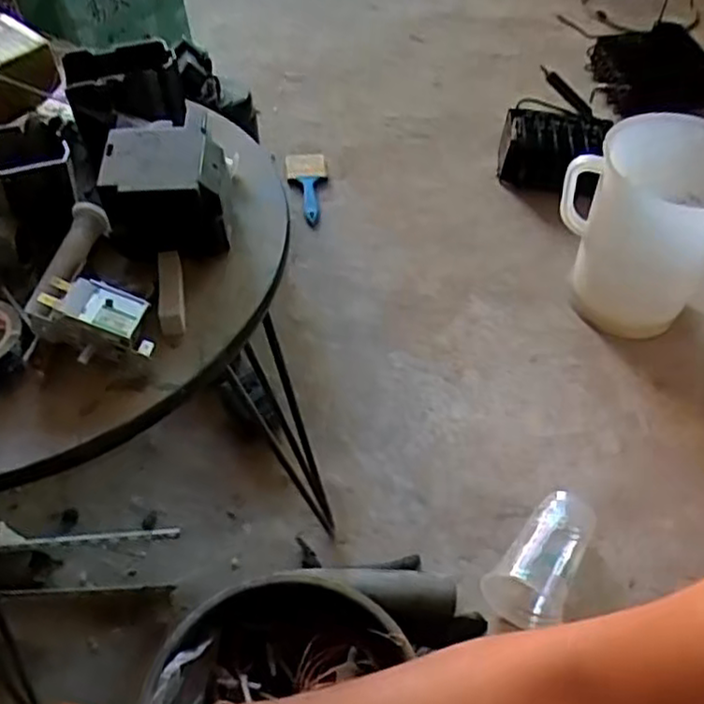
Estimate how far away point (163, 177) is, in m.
0.418
